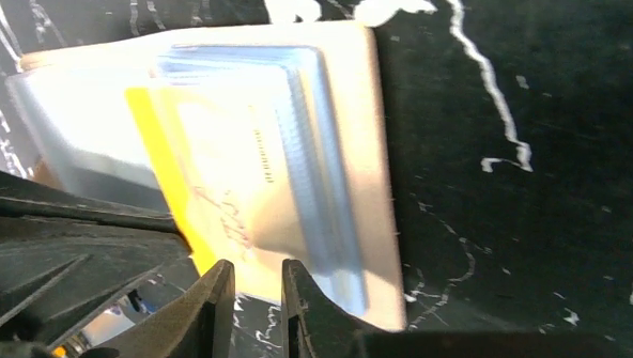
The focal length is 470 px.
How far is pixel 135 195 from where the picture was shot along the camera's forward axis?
0.197 metres

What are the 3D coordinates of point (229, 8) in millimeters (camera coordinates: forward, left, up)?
(134, 25, 48)

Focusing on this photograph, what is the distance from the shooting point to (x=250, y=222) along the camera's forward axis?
150mm

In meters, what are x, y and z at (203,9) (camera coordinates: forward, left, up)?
(0.141, 0.034, 0.051)

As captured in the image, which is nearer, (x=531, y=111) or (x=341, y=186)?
(x=531, y=111)

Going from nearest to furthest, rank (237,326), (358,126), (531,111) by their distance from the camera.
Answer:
(531,111) < (358,126) < (237,326)

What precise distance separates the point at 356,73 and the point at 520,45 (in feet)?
0.117

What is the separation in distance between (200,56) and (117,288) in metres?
0.095

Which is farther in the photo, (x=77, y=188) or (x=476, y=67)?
(x=77, y=188)

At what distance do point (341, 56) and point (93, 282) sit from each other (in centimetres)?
12.4

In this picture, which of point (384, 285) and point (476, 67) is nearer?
point (476, 67)

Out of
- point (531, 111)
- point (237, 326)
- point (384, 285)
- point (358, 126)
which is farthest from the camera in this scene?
point (237, 326)

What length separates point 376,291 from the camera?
0.150m

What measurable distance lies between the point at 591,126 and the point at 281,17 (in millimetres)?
76

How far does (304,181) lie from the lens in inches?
5.06

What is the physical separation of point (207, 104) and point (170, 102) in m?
0.017

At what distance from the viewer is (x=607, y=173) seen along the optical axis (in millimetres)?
96

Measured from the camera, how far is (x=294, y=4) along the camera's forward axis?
0.120 m

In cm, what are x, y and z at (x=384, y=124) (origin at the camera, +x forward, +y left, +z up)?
(12.2, -1.7, 1.4)

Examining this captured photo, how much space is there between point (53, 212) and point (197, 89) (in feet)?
0.243

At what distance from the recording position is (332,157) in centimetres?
12.7

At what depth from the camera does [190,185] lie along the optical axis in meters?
0.154

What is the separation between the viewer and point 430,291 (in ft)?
0.479
